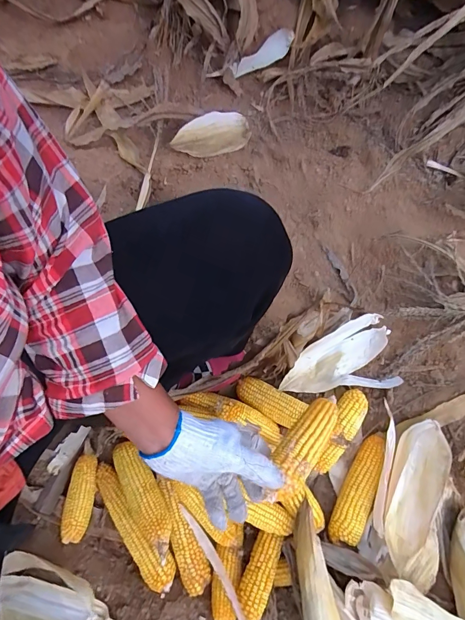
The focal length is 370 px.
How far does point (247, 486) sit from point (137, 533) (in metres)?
0.286

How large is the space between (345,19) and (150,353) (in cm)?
108.0

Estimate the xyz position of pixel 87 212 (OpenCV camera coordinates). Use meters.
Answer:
(-0.136, -0.091, 0.344)

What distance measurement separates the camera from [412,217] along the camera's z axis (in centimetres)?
81.5

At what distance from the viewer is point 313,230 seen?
2.522 ft

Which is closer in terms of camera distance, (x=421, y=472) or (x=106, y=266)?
(x=106, y=266)

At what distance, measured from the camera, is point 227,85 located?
37.42 inches

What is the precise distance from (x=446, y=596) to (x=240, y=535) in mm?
352

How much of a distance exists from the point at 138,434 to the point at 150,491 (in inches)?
12.19

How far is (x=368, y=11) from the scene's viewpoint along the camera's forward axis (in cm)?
91.8

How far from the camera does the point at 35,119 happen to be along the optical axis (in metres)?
0.288

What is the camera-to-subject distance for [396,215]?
790 mm

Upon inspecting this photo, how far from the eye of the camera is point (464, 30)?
2.990 feet

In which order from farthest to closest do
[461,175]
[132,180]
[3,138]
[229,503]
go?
[461,175]
[132,180]
[229,503]
[3,138]

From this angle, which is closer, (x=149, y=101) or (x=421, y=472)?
(x=421, y=472)

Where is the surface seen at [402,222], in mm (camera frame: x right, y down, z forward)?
(363, -187, 784)

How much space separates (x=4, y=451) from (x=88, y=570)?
0.409 meters

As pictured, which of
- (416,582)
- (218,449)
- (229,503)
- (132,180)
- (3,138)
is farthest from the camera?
(132,180)

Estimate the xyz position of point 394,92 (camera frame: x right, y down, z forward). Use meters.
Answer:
(0.414, -0.558, 0.942)

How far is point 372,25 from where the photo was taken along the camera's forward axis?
0.858 metres

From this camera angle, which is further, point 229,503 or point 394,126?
point 394,126

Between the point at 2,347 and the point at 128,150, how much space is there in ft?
2.379

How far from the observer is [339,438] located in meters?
0.599
